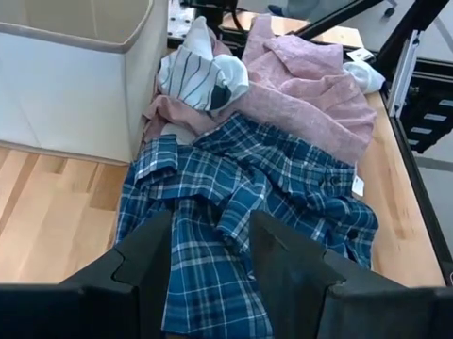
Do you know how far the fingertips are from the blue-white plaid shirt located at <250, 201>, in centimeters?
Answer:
25.3
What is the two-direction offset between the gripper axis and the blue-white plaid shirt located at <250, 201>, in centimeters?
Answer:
right: 6.3, down: 9.8
